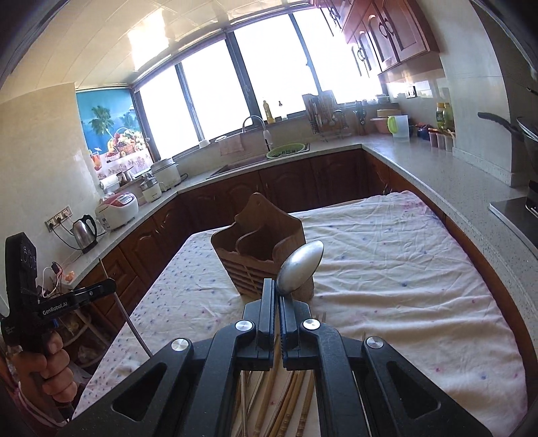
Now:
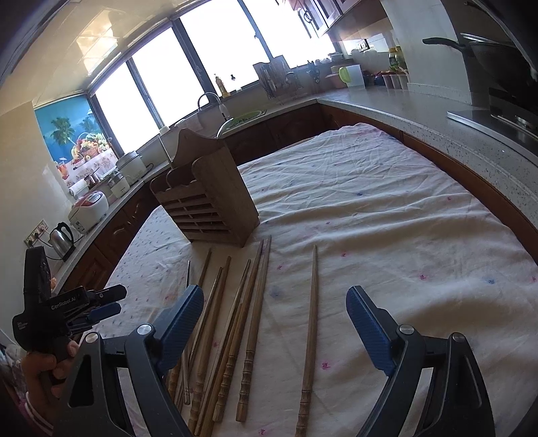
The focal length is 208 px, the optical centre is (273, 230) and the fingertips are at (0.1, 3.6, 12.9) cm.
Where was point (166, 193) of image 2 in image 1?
[231, 254]
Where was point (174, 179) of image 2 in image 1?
[244, 246]
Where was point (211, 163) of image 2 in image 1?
[290, 244]
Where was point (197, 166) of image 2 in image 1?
[277, 251]
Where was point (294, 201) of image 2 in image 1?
[347, 279]
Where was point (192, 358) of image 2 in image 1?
[248, 411]
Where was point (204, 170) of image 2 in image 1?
[284, 253]
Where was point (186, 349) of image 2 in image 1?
[245, 399]
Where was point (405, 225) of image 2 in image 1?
[435, 326]
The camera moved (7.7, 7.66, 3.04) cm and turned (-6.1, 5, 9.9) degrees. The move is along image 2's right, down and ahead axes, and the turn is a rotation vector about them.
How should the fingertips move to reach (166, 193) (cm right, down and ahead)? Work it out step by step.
Same point in image 1: (231, 254)
Lens distortion: too large to triangulate
Depth by eye ≈ 29.0 cm
Right of the camera ≈ -16.6 cm
Down from the camera ≈ -5.9 cm
From the fingertips = (right, down, depth) - fingertips = (-16.6, -5.9, 29.0) - (0.1, 3.6, 12.9) = (-16.7, -9.5, 16.1) cm
If I closed now, would that point be between the fingertips? no
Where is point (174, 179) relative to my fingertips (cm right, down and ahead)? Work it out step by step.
Same point in image 1: (244, 246)
Lens distortion: too large to triangulate
Depth by eye ≈ 27.3 cm
Right of the camera ≈ -14.5 cm
Down from the camera ≈ -7.6 cm
From the fingertips = (right, down, depth) - fingertips = (-14.5, -7.6, 27.3) - (0.1, 3.6, 12.9) = (-14.6, -11.2, 14.4) cm
If I closed now, would that point be between the fingertips? no
